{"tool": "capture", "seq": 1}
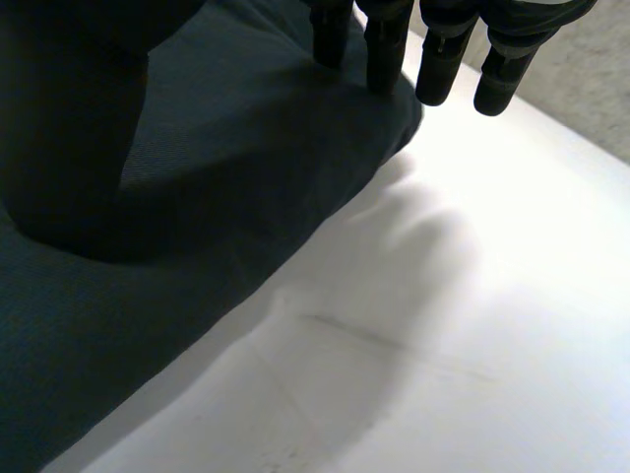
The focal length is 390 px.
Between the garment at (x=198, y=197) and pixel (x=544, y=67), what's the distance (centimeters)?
56.4cm
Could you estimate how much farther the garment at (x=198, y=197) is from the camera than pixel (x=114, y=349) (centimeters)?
2.4cm
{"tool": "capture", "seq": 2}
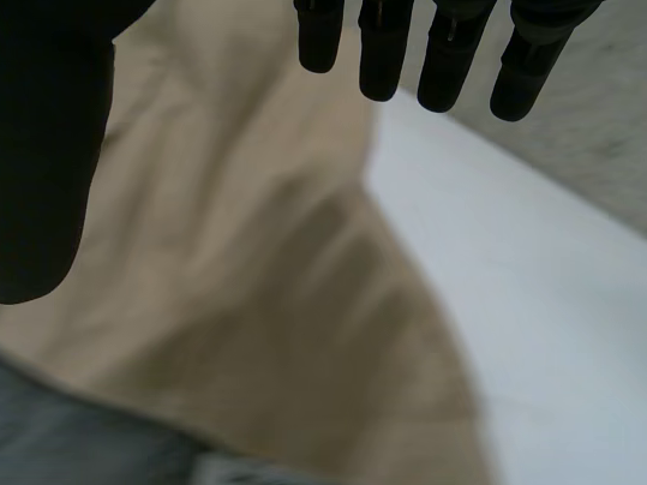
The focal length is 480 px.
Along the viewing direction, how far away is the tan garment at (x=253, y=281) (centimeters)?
26.1cm
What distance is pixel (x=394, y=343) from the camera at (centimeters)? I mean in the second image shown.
26.6cm
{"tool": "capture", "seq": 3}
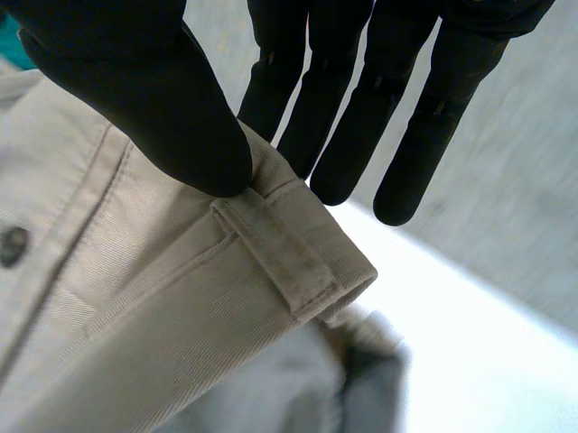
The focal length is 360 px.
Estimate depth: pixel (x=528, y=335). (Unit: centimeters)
47.2cm
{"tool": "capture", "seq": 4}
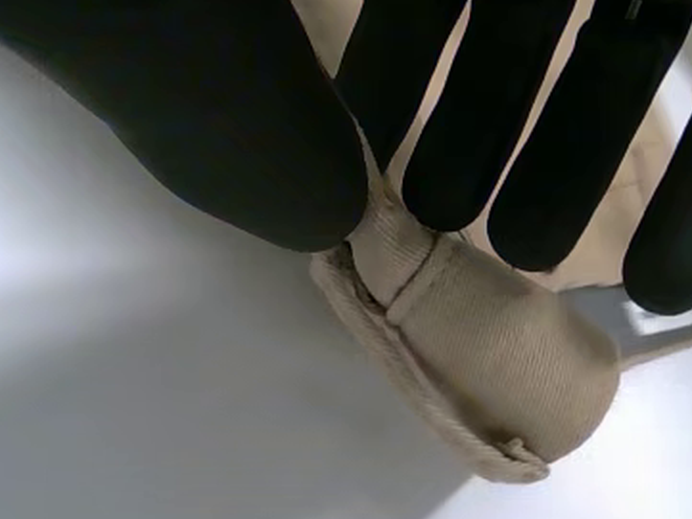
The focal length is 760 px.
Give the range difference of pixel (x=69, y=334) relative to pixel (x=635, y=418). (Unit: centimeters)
-10.2cm
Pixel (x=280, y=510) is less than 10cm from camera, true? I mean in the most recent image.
No
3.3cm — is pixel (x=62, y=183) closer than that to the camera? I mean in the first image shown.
No
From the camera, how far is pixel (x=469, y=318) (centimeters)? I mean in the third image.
44.4cm
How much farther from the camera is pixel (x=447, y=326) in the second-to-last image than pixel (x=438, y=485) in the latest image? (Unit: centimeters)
19.4cm
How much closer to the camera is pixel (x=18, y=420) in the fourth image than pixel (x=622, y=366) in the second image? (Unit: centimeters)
17.6cm
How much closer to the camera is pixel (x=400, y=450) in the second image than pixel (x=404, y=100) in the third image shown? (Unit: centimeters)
36.3cm
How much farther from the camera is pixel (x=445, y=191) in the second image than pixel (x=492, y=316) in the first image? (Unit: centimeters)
29.3cm
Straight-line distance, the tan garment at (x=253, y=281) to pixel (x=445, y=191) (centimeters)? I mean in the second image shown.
27.2cm
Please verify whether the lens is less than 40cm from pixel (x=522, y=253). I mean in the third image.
No
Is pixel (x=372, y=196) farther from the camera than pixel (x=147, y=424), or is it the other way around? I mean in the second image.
Pixel (x=372, y=196)
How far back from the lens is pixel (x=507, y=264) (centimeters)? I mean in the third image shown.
54.4cm
